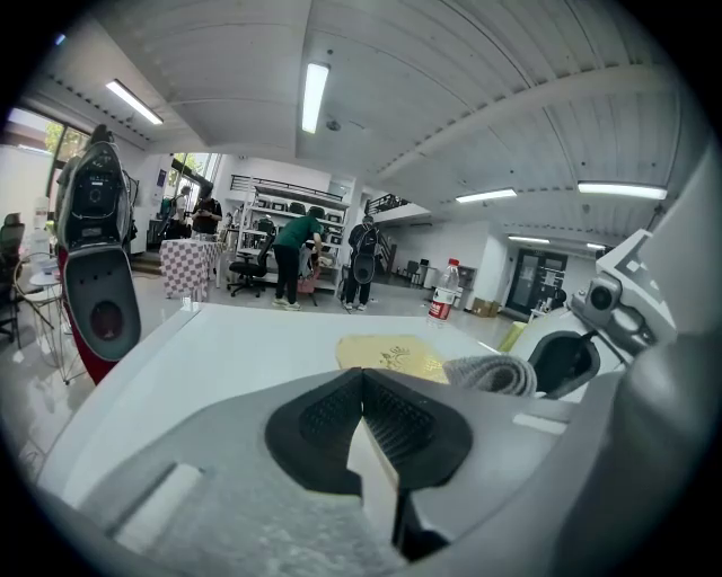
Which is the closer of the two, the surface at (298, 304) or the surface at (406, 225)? The surface at (298, 304) is closer.
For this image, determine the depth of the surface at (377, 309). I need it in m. 3.34 metres, roughly.
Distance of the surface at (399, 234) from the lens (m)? Around 6.69 metres.
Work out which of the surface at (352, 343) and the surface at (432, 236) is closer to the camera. The surface at (352, 343), by the look of it.
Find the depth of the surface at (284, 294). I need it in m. Depth: 2.66 metres.
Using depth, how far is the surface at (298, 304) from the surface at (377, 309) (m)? Just about 1.55 metres.
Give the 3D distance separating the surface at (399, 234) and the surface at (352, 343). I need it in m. It's about 6.96 metres.
